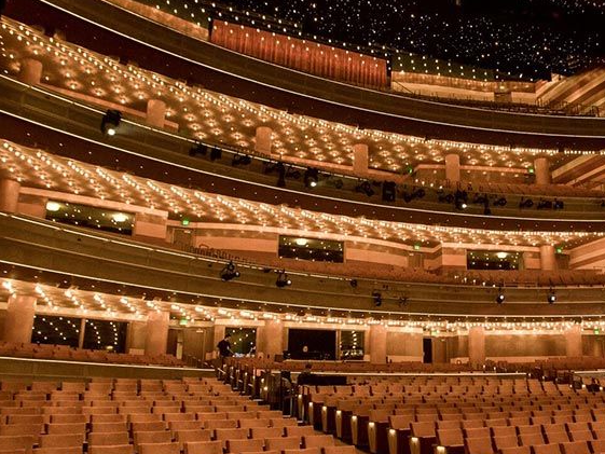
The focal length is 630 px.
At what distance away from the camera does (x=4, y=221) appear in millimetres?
13532

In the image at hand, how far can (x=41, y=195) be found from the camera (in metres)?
20.9

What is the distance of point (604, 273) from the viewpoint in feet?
67.5

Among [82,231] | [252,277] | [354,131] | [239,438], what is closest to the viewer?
[239,438]

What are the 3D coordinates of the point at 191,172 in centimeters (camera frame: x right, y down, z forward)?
(-264, -139, 1674)

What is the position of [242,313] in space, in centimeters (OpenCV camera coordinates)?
(-164, 257, 1950)

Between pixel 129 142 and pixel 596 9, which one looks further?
pixel 596 9

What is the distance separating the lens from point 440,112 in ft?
69.3

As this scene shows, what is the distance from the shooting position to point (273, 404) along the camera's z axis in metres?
11.0

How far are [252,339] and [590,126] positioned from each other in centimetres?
1427

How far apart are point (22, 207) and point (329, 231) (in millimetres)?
9569

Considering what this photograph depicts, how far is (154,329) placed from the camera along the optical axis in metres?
19.4

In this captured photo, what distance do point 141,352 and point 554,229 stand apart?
1409 cm

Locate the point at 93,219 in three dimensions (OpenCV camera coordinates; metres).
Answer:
(-6.36, -0.25, 21.76)

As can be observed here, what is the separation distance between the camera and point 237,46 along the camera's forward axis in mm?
23139

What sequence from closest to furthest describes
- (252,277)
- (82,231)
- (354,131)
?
(82,231)
(252,277)
(354,131)

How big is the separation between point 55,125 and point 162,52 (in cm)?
440

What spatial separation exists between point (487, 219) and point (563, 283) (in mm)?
3376

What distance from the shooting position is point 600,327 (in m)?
22.2

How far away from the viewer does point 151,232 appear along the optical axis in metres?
22.2

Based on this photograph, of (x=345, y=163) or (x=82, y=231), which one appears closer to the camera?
(x=82, y=231)

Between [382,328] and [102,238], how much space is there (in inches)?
394

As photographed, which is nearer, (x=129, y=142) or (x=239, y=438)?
(x=239, y=438)
